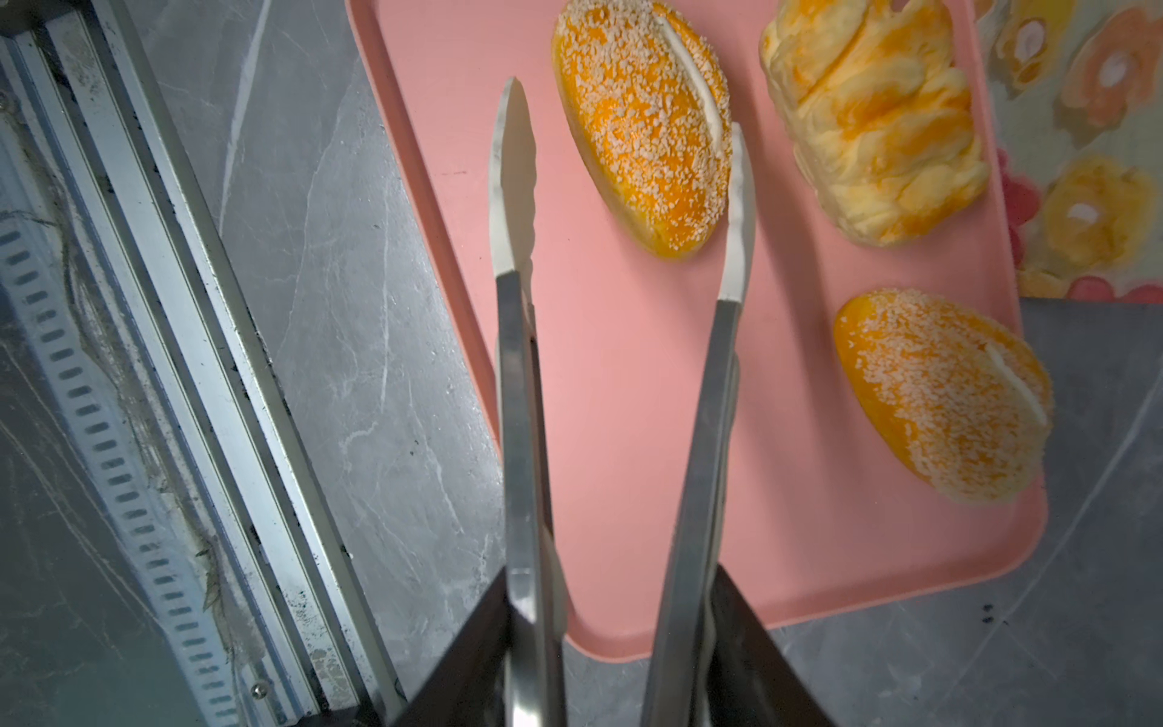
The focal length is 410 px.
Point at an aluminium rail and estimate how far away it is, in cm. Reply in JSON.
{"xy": [158, 352], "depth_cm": 24.4}
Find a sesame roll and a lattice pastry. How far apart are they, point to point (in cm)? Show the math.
Sesame roll: at (642, 132), depth ≈ 16.1 cm
Lattice pastry: at (874, 120), depth ≈ 16.2 cm
Offset in the image plane ≈ 9.1 cm
Depth offset = 16.2 − 16.1 = 0.1 cm
Distance = √(offset in the image plane² + depth offset²) = √(9.1² + 0.1²) = 9.1 cm
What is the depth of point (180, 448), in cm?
25.0
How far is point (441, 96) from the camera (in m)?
0.21
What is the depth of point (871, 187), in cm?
16.9
